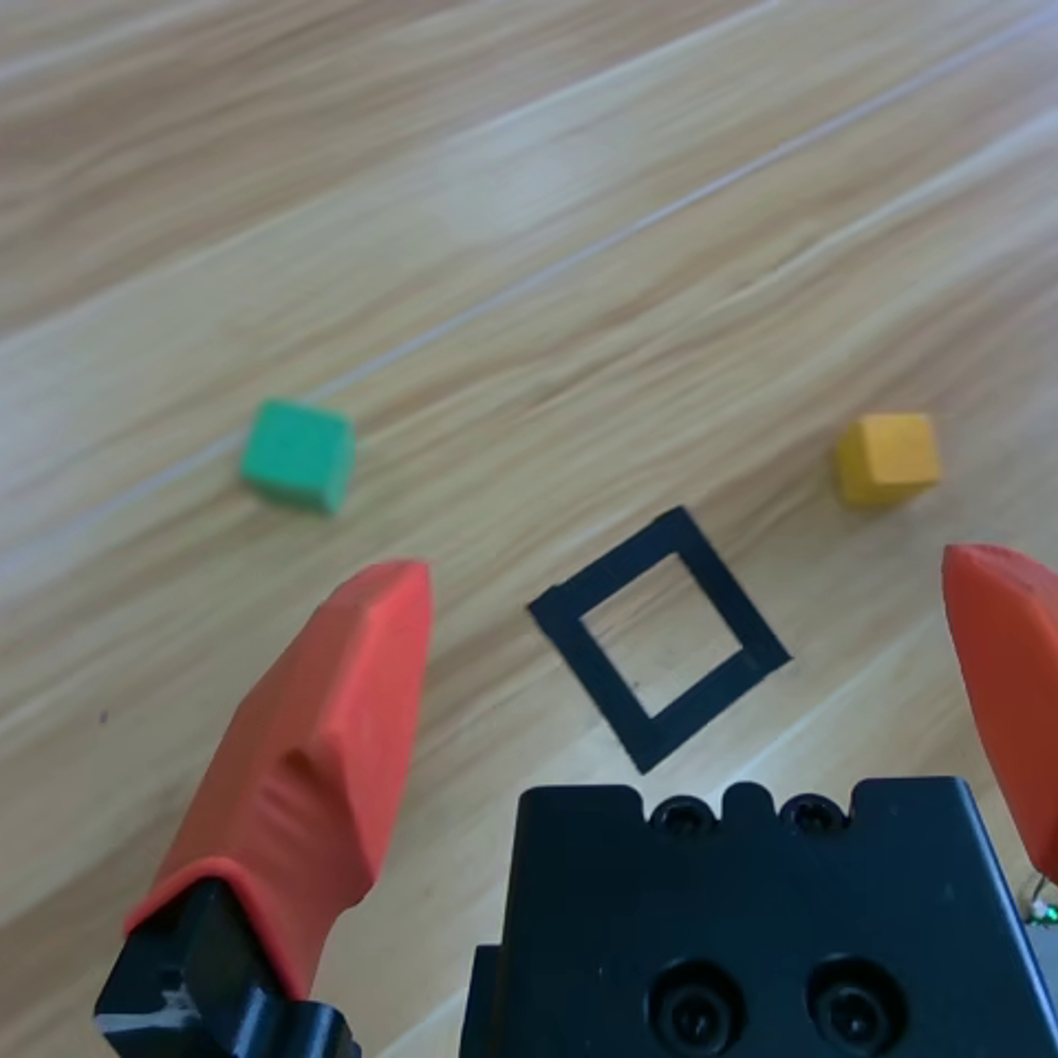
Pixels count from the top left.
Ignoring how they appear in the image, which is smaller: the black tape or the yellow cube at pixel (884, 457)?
yellow cube
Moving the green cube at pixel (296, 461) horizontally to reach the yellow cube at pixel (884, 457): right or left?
right
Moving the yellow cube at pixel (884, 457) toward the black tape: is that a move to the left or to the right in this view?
left
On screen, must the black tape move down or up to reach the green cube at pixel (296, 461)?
up
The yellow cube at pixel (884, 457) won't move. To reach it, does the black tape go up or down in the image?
up
